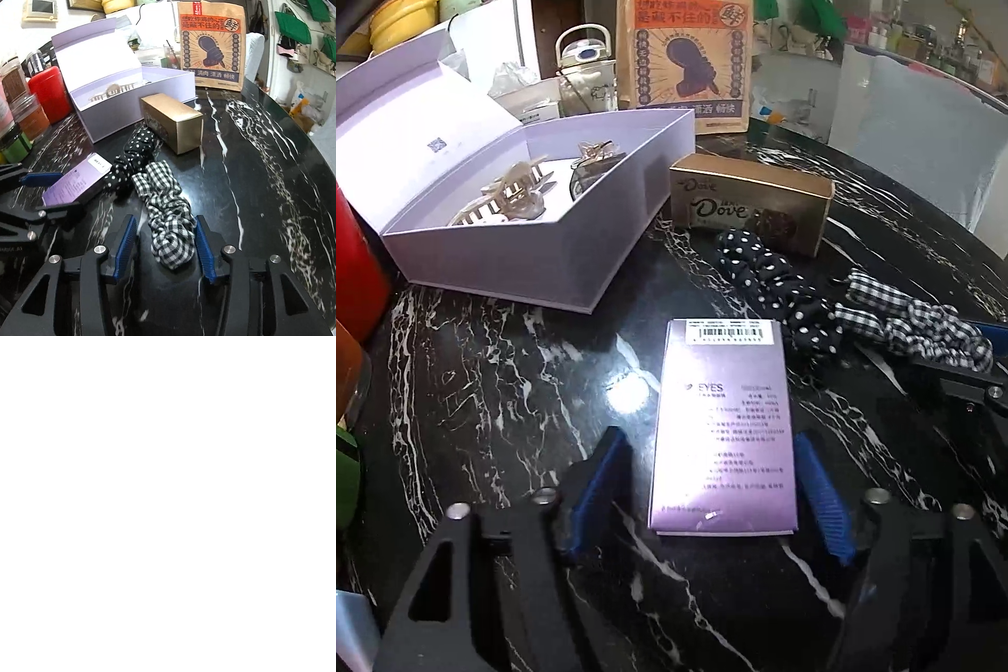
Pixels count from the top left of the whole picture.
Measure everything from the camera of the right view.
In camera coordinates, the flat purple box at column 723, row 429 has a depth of 0.111 m.
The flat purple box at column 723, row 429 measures 0.049 m across.
